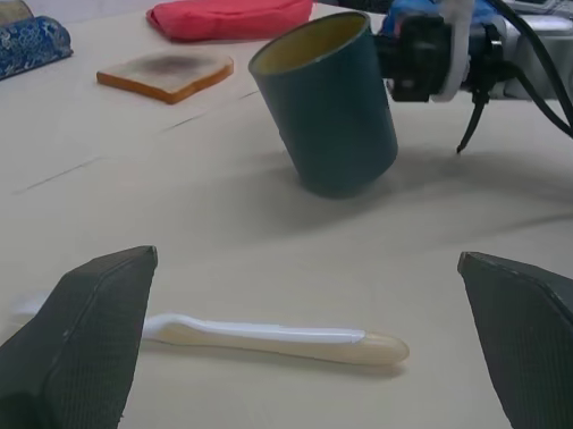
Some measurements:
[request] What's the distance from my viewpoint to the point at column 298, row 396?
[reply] 17.5 cm
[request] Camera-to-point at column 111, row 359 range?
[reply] 7.3 cm
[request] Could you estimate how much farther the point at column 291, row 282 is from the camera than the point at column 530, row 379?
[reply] 15.6 cm
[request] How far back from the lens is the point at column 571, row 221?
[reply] 28.2 cm
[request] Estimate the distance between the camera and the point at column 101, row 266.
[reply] 7.9 cm
